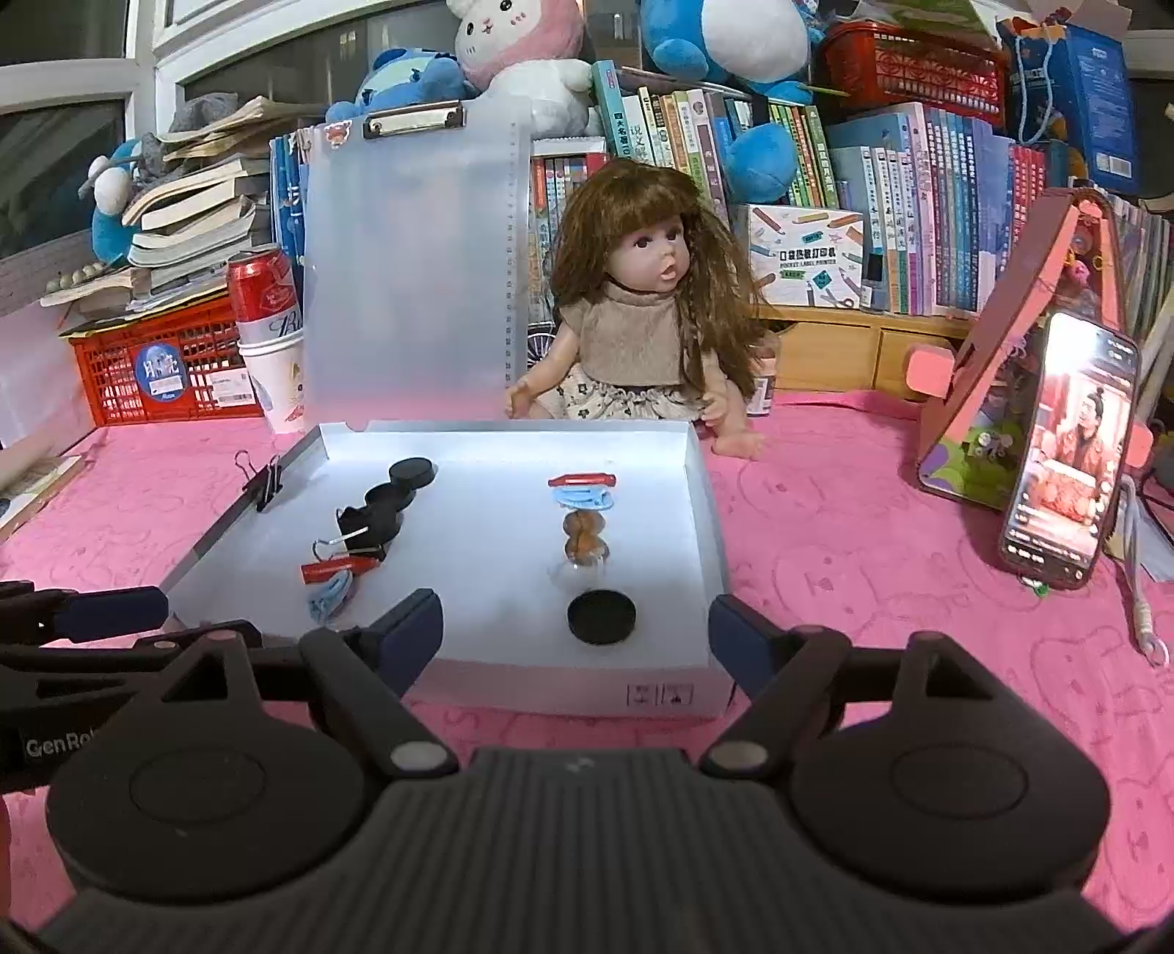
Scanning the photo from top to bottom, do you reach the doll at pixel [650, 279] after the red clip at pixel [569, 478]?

no

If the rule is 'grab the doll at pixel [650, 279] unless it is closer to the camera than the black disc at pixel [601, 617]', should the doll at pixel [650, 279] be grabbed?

yes

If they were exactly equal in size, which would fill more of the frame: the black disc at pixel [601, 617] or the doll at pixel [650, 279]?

the black disc

